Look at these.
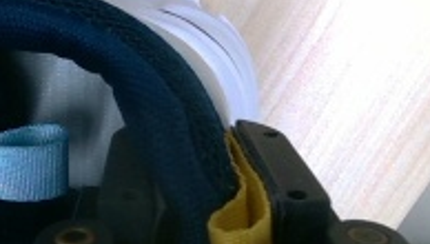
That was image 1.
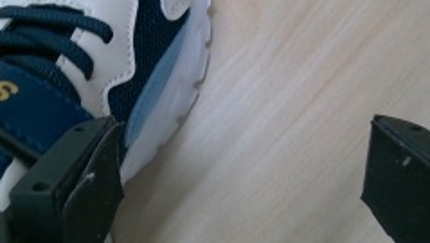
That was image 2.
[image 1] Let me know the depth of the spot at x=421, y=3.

0.195 m

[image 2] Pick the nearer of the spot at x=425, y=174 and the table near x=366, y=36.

the spot at x=425, y=174

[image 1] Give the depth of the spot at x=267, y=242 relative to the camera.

0.079 m

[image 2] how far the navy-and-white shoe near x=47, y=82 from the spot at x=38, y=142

0.024 m

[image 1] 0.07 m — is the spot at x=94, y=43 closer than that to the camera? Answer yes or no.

no

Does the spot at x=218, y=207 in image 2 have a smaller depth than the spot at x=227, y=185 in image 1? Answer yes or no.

no

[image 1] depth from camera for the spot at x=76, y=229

0.072 m

